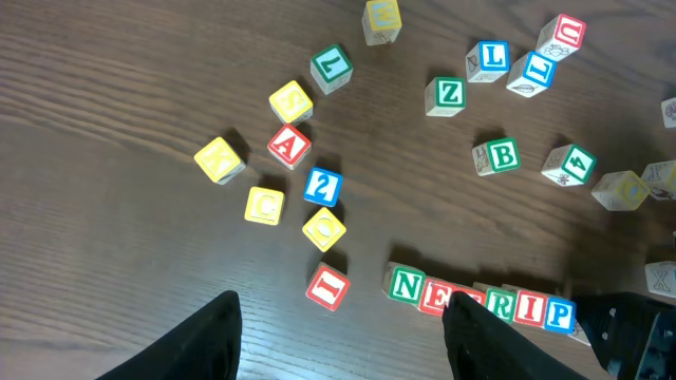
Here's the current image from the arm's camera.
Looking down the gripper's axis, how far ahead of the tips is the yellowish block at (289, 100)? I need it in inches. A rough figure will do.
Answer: 10 inches ahead.
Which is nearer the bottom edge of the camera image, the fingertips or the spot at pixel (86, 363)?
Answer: The spot at pixel (86, 363) is closer to the bottom edge than the fingertips.
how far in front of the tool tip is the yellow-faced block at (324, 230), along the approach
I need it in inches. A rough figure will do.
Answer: It's 7 inches.
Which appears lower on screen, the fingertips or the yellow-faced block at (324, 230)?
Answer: In the photo, the fingertips appear lower than the yellow-faced block at (324, 230).
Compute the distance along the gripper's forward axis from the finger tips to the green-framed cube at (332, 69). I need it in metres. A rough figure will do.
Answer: Looks like 0.26 metres.
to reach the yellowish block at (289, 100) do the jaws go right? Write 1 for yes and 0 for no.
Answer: 0
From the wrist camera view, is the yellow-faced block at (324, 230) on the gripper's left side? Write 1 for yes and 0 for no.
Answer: 1
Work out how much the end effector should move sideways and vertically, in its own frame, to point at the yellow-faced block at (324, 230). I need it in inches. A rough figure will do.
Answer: It's 1 inch left and 4 inches down.
